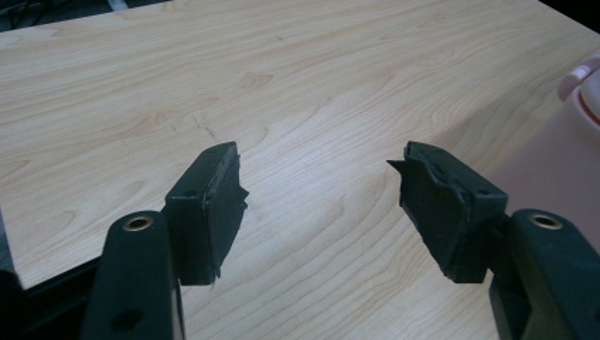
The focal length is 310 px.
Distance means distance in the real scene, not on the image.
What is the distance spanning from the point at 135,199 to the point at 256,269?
109 mm

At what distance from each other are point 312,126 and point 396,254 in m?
0.141

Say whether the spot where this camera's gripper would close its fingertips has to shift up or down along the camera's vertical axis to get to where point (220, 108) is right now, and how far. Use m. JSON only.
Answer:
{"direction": "up", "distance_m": 0.056}

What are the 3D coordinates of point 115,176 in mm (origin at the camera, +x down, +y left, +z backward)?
(5, 147, -244)

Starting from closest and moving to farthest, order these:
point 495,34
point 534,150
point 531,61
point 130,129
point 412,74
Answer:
point 534,150, point 130,129, point 412,74, point 531,61, point 495,34

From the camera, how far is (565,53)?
45.4 centimetres

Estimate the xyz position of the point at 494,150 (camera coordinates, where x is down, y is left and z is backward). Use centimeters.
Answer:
(-2.0, -20.3, -31.9)

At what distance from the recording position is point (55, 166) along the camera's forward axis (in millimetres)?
241

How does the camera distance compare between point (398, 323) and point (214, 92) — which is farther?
point (214, 92)

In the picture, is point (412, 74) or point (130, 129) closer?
point (130, 129)

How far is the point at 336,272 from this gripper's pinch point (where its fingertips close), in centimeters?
14.3

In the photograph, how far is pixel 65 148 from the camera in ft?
0.825

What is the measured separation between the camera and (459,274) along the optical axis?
7.9 cm

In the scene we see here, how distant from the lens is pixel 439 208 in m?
0.084

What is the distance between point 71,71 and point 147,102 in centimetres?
8.8

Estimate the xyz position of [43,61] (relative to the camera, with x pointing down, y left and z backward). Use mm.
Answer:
(-108, 256, -303)

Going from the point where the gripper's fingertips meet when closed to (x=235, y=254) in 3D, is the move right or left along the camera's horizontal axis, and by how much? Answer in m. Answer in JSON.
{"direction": "left", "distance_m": 0.051}

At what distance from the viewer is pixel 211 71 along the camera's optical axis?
32.7cm

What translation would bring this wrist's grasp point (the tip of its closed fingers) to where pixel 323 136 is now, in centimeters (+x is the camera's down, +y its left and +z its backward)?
(-2.8, -1.8, -18.9)

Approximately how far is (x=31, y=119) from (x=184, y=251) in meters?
0.281

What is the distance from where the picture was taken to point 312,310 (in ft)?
0.681

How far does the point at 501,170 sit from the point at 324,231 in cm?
13.6

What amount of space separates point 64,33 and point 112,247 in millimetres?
382

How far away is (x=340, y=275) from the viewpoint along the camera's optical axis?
22.4 cm

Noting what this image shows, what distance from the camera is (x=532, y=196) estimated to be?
0.652 ft

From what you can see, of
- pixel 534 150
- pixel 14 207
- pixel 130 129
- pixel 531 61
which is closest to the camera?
pixel 534 150

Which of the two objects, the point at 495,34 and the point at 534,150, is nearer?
the point at 534,150
